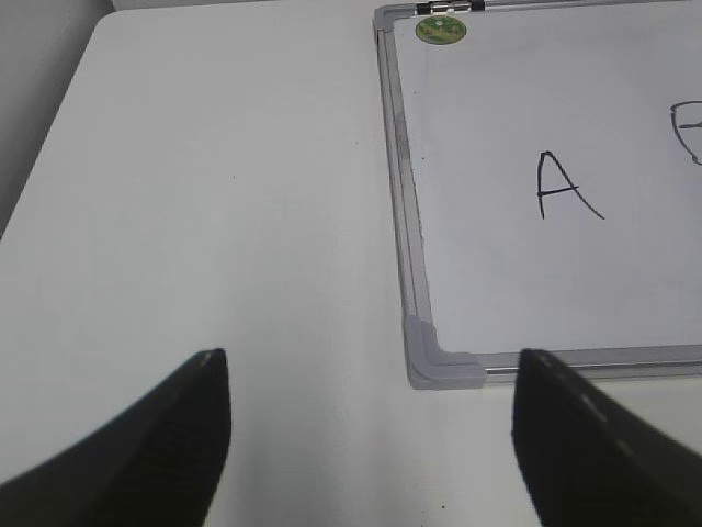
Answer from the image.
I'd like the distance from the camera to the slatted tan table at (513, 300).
This image doesn't seem to have a slatted tan table in it.
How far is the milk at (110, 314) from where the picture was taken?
I don't see any milk in this image.
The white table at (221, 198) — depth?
Looks like 47.0 cm.
